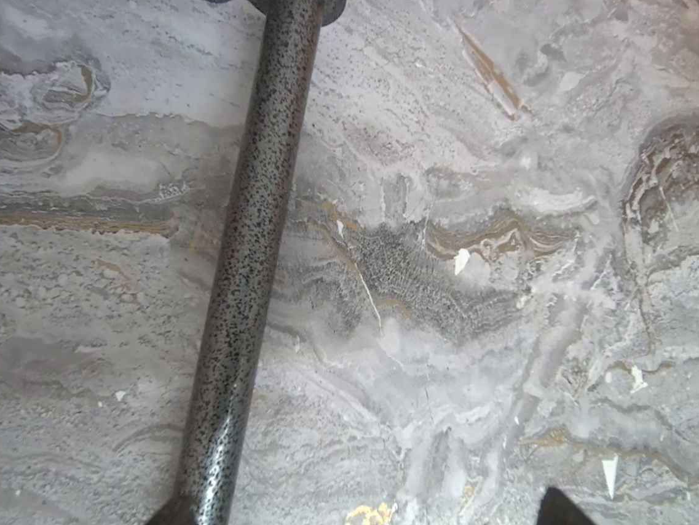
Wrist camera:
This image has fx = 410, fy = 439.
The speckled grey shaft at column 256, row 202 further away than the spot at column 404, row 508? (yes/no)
no
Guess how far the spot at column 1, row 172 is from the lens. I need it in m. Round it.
approximately 0.17 meters
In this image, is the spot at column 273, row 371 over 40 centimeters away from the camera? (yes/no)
no
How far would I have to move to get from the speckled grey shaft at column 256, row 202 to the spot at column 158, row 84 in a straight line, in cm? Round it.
approximately 7 centimeters
